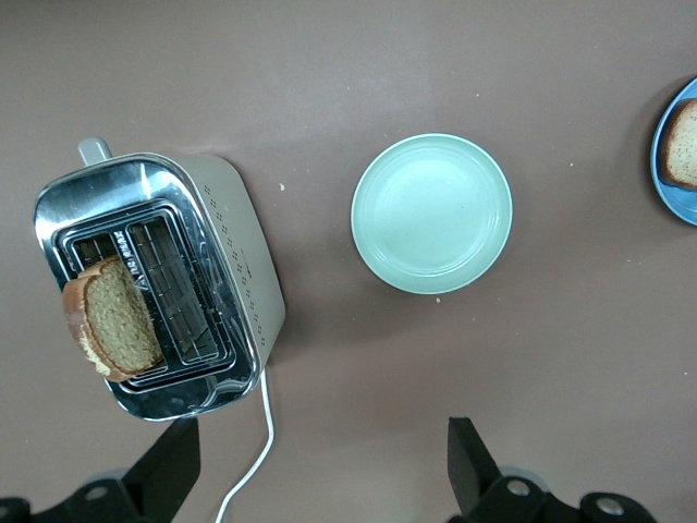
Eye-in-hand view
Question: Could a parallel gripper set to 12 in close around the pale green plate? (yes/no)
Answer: Yes.

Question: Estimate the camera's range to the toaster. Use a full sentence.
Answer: The toaster is at a depth of 14.2 in.

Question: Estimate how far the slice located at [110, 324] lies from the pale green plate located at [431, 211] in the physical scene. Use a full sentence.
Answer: The Euclidean distance from the pale green plate located at [431, 211] to the slice located at [110, 324] measures 14.8 in.

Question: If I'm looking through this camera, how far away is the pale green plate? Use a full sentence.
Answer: The distance from the camera to the pale green plate is 21.1 in.

